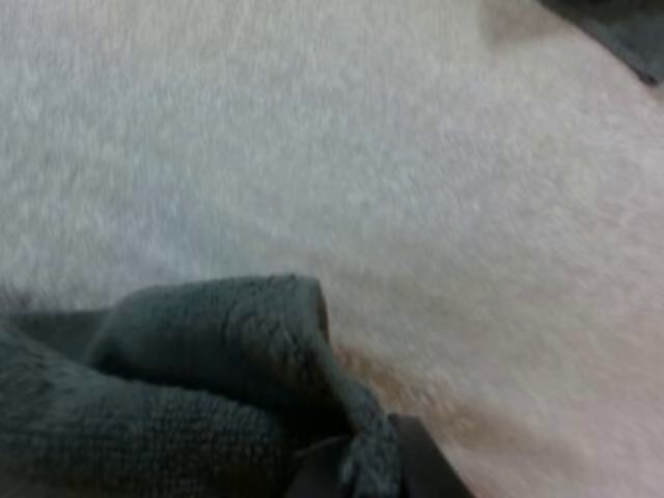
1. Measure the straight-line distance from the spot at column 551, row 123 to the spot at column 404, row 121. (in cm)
10
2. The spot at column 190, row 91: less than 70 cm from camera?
Yes.
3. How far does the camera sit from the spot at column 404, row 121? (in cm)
39
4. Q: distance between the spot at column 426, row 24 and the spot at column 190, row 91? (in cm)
16
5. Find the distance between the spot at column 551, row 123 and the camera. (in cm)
40
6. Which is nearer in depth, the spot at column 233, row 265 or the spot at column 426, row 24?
spot at column 233, row 265
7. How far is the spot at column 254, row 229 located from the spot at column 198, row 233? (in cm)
3
